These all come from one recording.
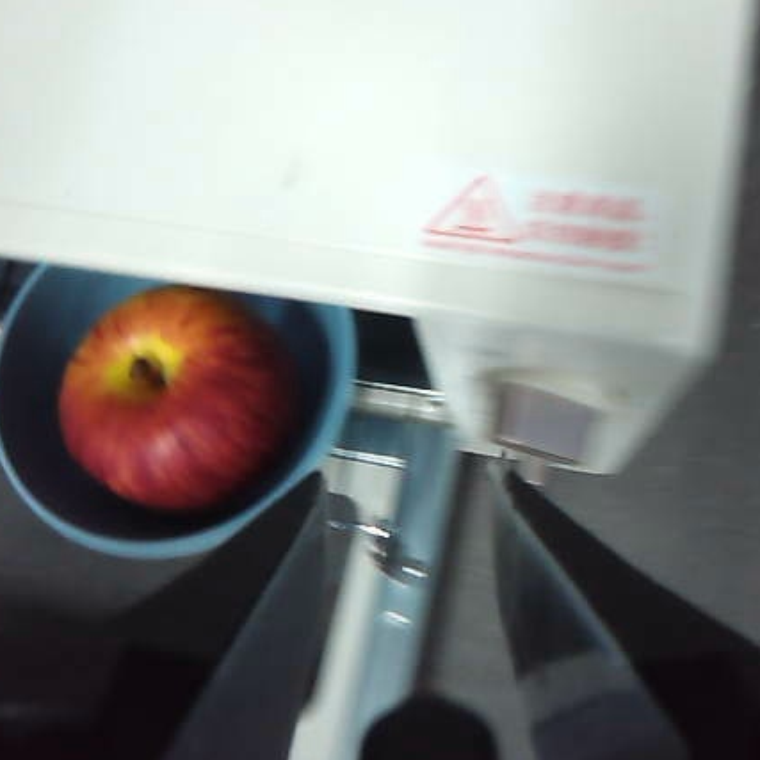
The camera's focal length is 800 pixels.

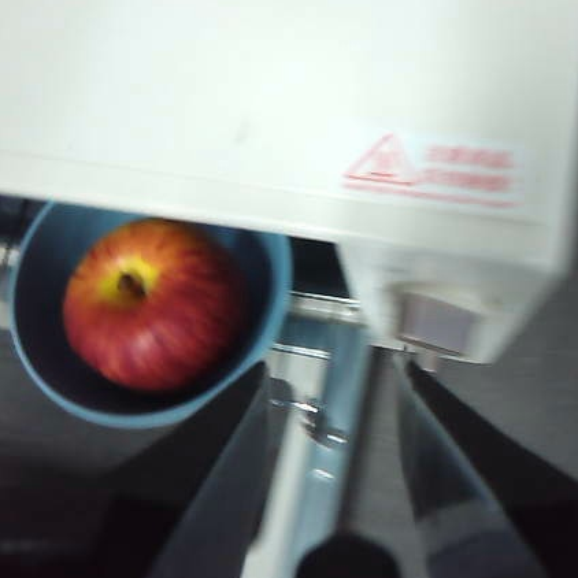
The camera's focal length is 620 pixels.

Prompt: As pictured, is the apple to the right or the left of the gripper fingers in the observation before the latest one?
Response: left

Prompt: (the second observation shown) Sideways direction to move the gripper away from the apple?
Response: right

